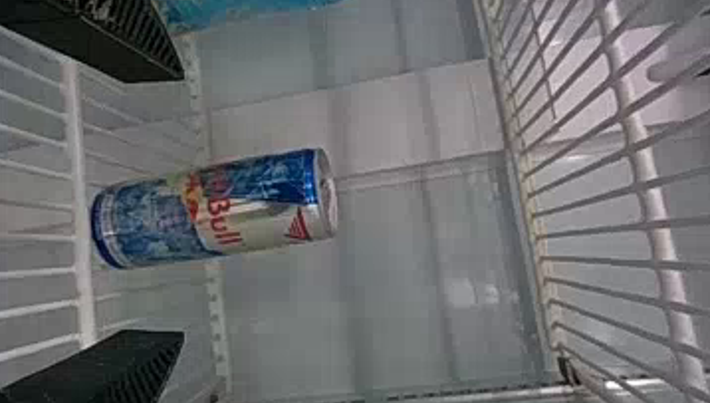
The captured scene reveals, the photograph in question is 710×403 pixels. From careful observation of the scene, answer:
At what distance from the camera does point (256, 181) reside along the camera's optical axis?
0.22 metres

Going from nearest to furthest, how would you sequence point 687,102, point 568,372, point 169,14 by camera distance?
point 169,14
point 568,372
point 687,102

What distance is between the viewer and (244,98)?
42.1 cm

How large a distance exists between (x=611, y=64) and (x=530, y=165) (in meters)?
0.16

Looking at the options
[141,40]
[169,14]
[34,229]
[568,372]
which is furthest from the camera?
[34,229]

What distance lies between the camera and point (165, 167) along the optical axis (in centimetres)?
39.9

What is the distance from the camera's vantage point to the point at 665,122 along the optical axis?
0.36m

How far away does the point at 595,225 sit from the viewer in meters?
0.37

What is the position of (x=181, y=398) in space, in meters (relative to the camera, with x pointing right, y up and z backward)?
(-0.141, -0.159, -0.341)

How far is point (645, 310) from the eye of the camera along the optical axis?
35.3 centimetres

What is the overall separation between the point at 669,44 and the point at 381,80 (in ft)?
0.77

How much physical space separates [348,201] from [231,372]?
18.7cm

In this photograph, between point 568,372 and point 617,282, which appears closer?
point 568,372

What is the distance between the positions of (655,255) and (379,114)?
248 mm

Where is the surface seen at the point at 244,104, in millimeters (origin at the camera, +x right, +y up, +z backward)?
(-108, 95, -419)

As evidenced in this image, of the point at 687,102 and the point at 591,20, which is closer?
the point at 591,20

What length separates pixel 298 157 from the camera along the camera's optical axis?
0.23 meters

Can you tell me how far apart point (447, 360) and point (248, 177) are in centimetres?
24.8

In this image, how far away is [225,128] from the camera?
16.06 inches

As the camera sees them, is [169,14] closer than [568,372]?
Yes

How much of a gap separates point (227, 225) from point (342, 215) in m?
0.18

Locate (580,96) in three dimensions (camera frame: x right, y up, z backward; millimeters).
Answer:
(183, 86, -356)

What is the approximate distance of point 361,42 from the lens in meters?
0.42
